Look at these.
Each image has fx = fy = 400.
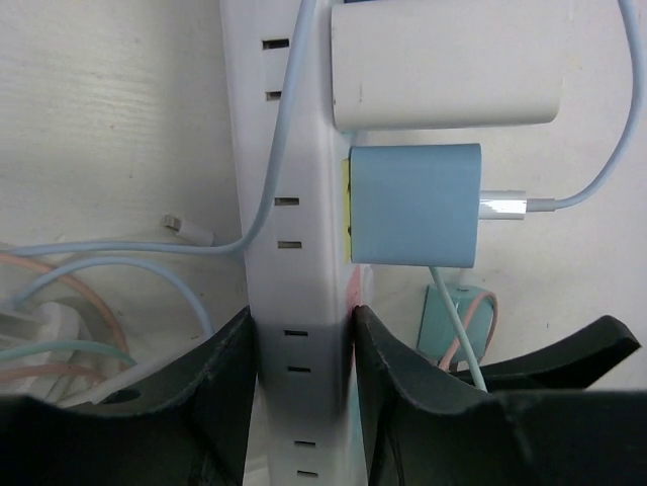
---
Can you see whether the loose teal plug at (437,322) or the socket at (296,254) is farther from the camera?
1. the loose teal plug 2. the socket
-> 1
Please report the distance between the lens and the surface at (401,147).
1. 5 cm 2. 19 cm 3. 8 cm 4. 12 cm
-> 4
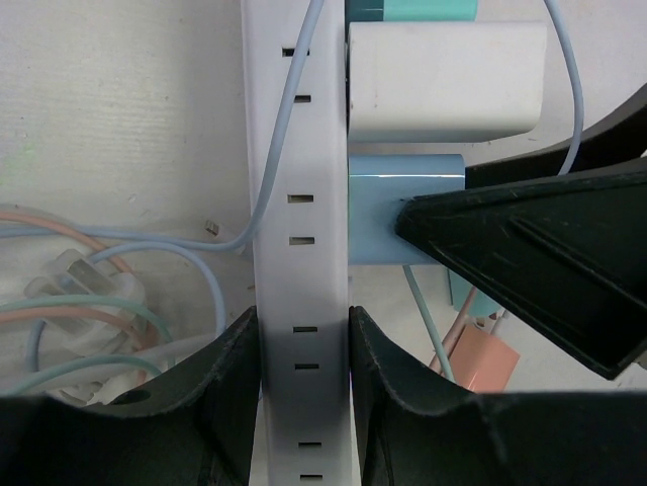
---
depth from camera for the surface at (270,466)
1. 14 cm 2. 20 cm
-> 1
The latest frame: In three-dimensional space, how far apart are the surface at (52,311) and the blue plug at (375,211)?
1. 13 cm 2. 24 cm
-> 1
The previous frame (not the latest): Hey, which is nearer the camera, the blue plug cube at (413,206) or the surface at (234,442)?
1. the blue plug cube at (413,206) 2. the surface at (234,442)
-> 2
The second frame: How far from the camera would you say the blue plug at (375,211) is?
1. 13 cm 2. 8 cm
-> 1
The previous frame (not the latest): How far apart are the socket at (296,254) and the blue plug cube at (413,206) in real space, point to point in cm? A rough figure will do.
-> 4 cm
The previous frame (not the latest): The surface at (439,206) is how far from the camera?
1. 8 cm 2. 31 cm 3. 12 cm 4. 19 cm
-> 3
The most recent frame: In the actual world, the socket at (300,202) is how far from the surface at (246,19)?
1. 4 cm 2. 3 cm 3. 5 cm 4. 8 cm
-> 3
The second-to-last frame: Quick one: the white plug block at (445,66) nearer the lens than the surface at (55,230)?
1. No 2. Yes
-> 2
